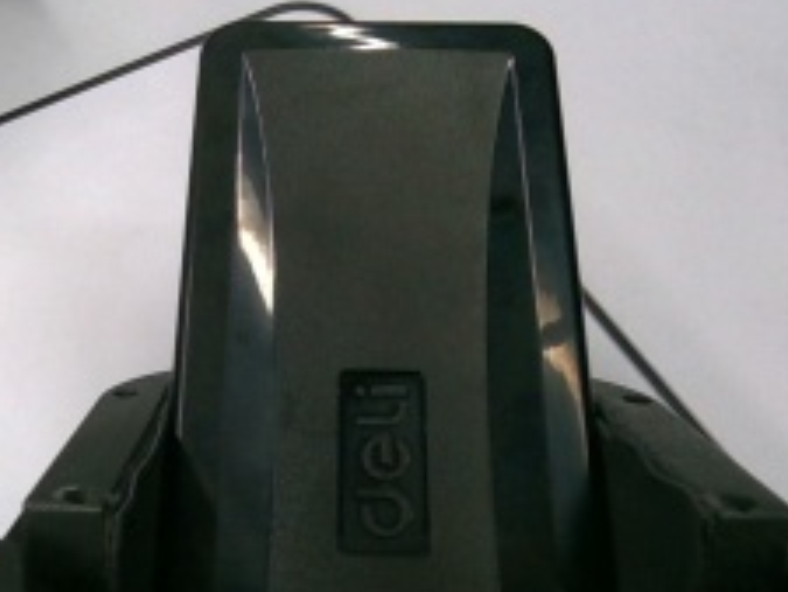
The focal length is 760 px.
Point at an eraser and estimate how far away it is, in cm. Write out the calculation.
Position in the image: (376, 387)
Edge pixels: (176, 406), (583, 406)
Apparent size = 583 - 176 = 407 px
Actual size: about 4.1 cm
Depth = focal length * actual size / apparent size = 760 * 4.1 / 407 = 7.7 cm
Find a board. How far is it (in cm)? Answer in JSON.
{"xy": [8, 267], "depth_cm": 19.9}
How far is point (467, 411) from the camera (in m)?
0.075
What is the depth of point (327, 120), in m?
0.087
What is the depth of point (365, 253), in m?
0.082
